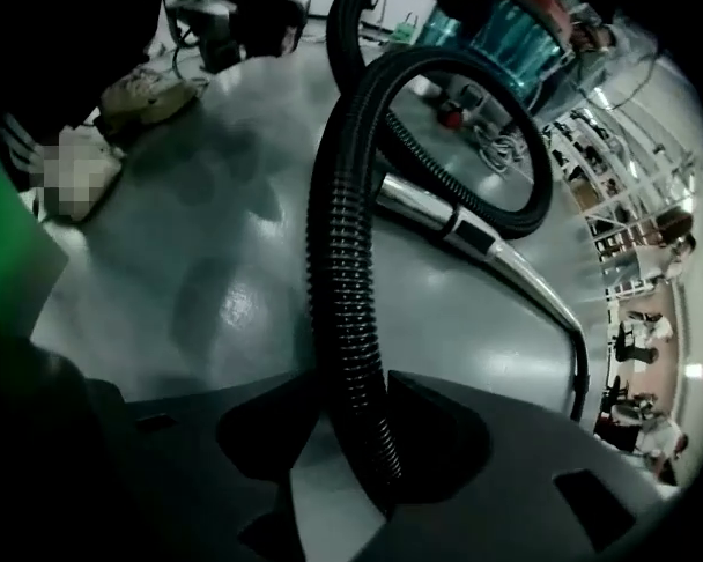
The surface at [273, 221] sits 13.4 centimetres from the camera.
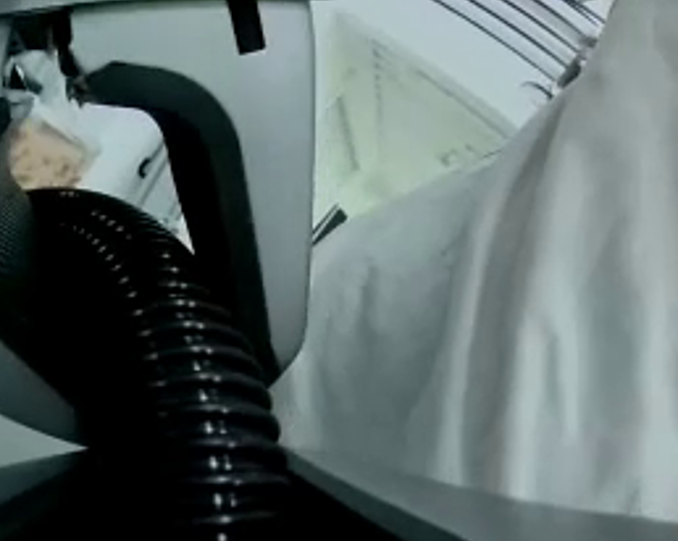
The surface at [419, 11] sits 291.3 centimetres from the camera.
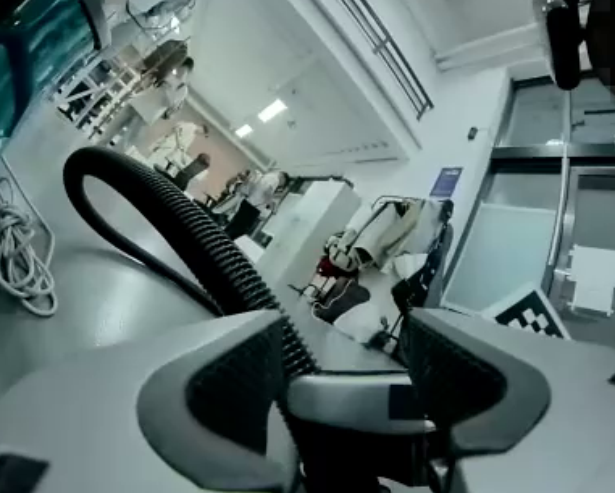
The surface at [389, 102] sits 267.9 centimetres from the camera.
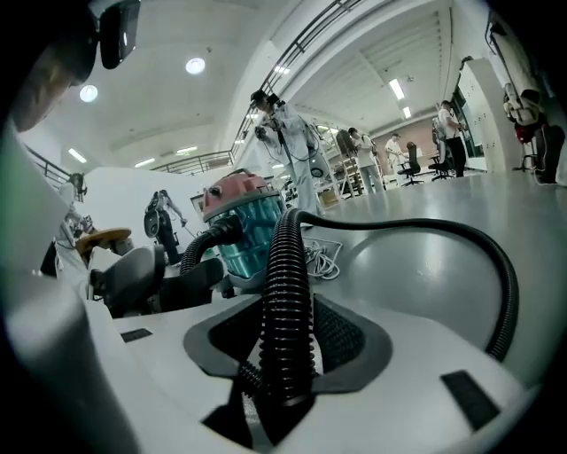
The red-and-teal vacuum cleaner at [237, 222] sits 40.1 centimetres from the camera.
